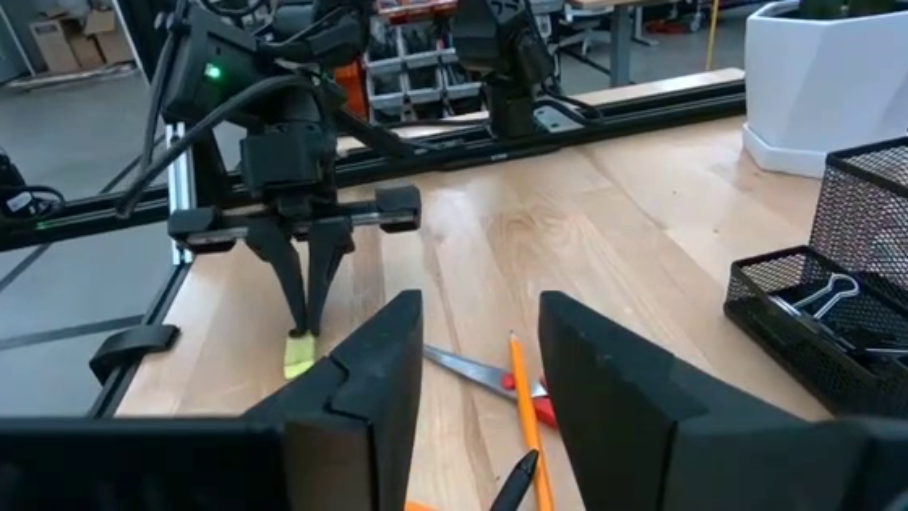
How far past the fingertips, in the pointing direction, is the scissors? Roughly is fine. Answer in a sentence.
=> The scissors are 168 mm ahead.
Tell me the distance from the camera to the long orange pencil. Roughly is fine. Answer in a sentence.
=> It's 276 mm away.
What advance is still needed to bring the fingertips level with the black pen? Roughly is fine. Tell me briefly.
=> Something like 83 mm.
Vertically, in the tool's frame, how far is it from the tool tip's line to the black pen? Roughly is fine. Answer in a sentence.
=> Go 138 mm down.
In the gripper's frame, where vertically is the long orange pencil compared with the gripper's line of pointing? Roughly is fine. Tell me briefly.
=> A correction of 142 mm down.
